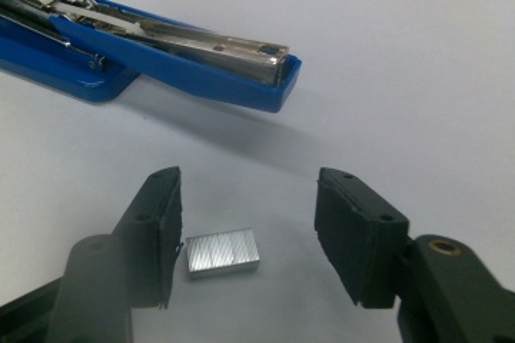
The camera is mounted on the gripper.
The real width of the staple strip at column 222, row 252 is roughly 0.014 m.
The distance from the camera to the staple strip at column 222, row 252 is 0.108 m.
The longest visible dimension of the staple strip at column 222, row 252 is 0.025 m.
